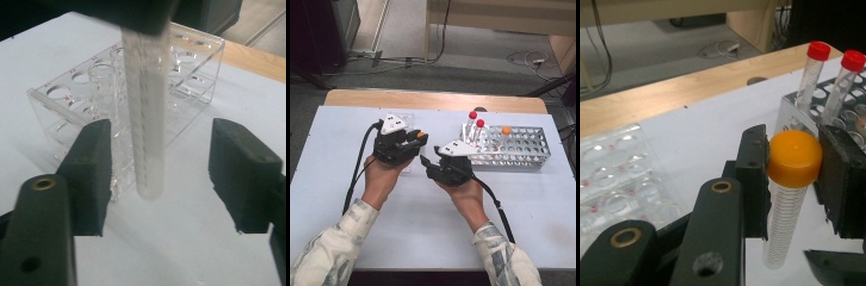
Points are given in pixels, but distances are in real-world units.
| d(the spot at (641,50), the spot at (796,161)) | 198.2 cm |
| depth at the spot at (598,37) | 191.3 cm |
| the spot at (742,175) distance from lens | 7.6 cm |
